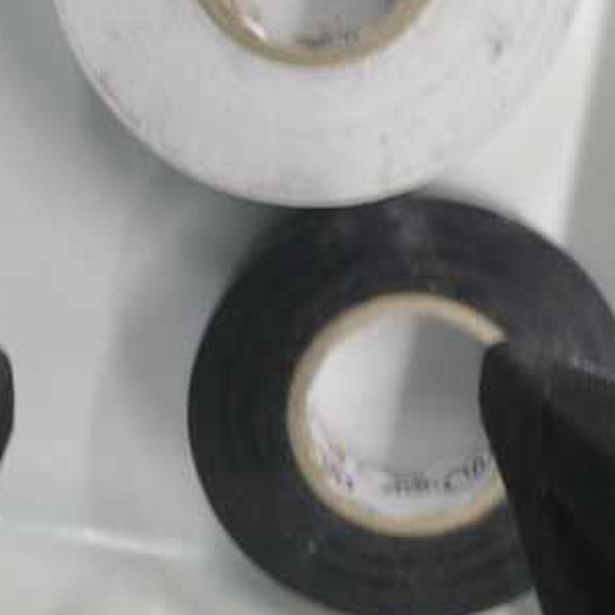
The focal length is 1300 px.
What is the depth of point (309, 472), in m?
0.199
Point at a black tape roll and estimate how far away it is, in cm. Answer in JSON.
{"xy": [321, 268], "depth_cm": 19.0}
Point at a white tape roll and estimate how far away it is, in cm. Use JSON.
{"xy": [291, 76], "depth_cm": 18.5}
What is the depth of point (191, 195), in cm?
21.0
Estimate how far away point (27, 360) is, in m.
0.218
